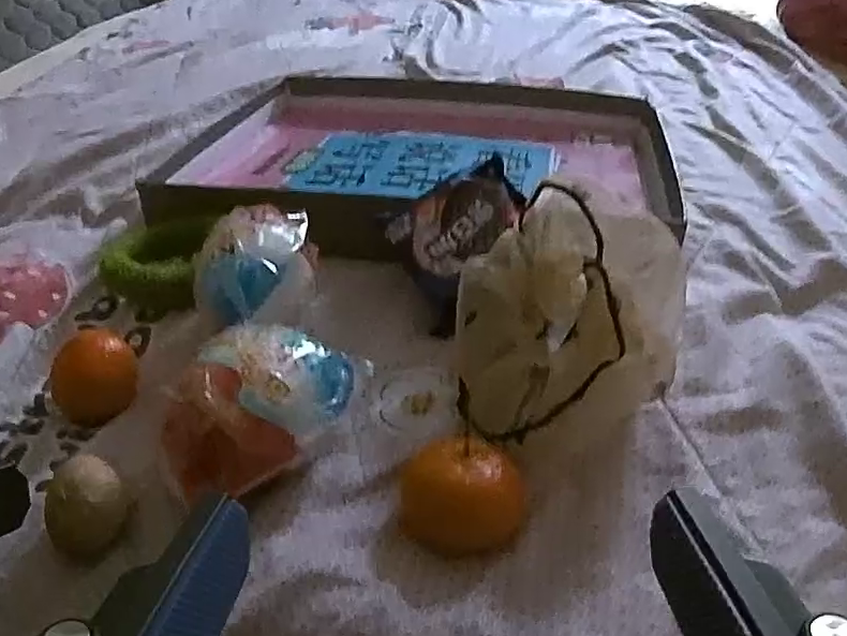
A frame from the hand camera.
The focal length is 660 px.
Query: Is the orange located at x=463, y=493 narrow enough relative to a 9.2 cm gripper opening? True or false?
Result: True
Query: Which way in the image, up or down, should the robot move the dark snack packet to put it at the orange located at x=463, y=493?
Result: Down
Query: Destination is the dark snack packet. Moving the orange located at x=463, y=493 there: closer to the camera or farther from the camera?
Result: Farther
